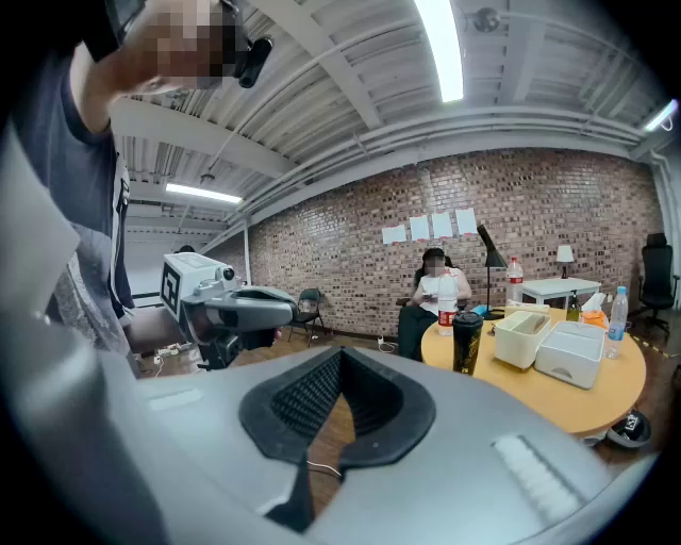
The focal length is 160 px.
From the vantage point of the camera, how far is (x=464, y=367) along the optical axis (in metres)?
0.360

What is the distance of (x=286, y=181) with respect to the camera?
2487 millimetres

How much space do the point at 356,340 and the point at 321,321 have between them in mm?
657

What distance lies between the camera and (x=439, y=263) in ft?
4.737

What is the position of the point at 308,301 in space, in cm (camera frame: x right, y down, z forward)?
(-62.6, 60.9, 278.9)

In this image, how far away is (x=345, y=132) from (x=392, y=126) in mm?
794

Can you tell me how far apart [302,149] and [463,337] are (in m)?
2.971

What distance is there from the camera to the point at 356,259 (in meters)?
2.327

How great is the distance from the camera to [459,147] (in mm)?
1480

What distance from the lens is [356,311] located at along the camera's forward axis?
2.386 m

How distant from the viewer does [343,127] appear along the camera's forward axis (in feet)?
5.870

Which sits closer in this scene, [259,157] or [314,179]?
[259,157]

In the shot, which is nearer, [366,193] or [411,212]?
[411,212]

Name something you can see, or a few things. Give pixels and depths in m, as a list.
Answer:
- person (432,288): 1.502 m

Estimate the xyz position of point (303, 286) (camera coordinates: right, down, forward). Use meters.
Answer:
(-0.726, 0.353, 2.894)

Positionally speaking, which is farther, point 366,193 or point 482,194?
point 366,193

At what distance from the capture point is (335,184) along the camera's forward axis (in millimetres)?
2429

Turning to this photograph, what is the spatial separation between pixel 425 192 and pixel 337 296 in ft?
6.411
